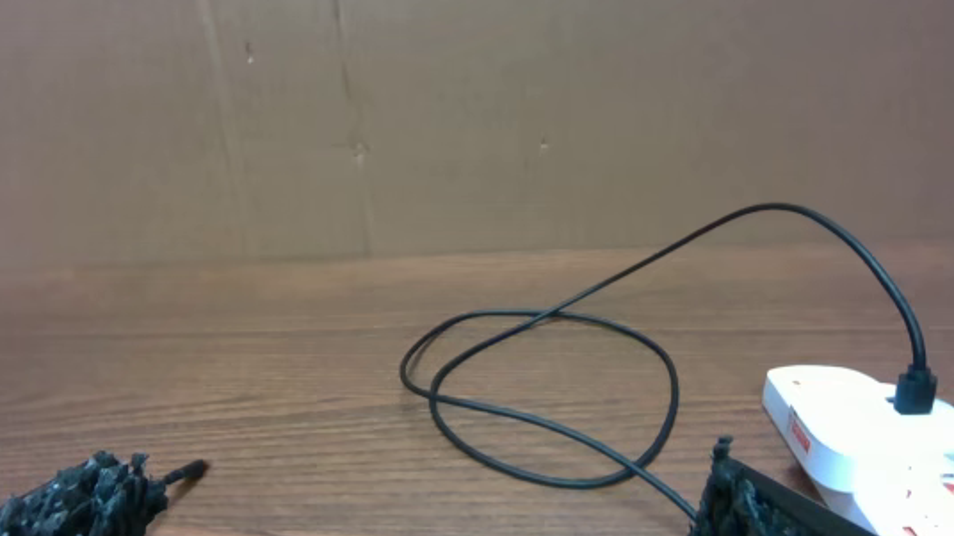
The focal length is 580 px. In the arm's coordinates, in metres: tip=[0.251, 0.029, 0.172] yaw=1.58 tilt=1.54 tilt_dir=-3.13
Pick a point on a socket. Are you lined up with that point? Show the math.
Socket: at (855, 408)
Where the gripper would land if it went straight down: below the picture
Offset right in the picture ≈ 0.209 m
Offset up in the picture ≈ 0.165 m
Picture right, in the arm's axes = (cos(yaw), sin(yaw)) = (cos(1.58), sin(1.58)) = (-0.009, 1.000)
Picture up, in the arm's axes = (-sin(yaw), cos(yaw)) = (-1.000, -0.009)
Move = offset right × picture right + offset up × picture up = 0.209 × (-0.009, 1.000) + 0.165 × (-1.000, -0.009) = (-0.167, 0.208) m
Goal = tip + move = (0.251, 0.029) + (-0.167, 0.208) = (0.084, 0.237) m
Length of the move = √((-0.167)² + 0.208²) = 0.267 m
Lined up (within 0.02 m)? 0.267 ≥ 0.02, so no
